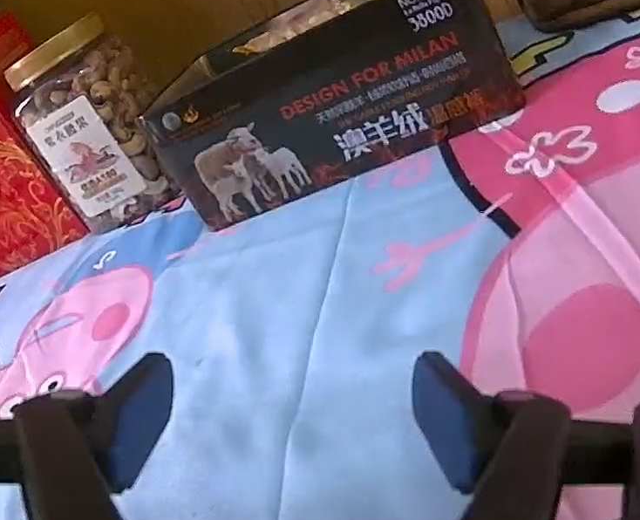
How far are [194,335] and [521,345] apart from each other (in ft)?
0.532

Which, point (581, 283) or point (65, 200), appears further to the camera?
point (65, 200)

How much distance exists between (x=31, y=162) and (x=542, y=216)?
0.400 metres

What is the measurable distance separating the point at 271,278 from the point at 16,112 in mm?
275

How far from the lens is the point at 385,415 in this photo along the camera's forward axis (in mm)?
206

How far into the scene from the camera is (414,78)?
1.023 feet

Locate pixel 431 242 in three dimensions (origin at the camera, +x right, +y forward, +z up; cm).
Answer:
(4.6, 26.6, 0.7)

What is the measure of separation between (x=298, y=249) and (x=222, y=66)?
0.619 feet

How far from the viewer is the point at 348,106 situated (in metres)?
0.326

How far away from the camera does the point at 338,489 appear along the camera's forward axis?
0.631 feet

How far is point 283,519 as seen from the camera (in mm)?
193

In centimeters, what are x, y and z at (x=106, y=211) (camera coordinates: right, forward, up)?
(-16.4, 48.4, 3.6)

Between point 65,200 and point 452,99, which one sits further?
point 65,200

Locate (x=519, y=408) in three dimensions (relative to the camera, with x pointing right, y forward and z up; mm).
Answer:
(30, 92, -22)

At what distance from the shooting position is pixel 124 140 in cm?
45.3

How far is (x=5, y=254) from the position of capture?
54.1 centimetres

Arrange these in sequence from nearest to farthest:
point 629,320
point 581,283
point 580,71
point 629,320, point 581,283, point 580,71

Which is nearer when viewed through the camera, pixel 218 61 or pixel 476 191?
pixel 476 191

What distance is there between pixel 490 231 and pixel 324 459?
10.9 cm

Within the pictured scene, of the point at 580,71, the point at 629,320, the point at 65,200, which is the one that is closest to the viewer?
the point at 629,320

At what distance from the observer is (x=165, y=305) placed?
13.50 inches

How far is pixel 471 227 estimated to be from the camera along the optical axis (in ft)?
0.852

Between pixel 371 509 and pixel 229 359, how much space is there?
0.112 metres
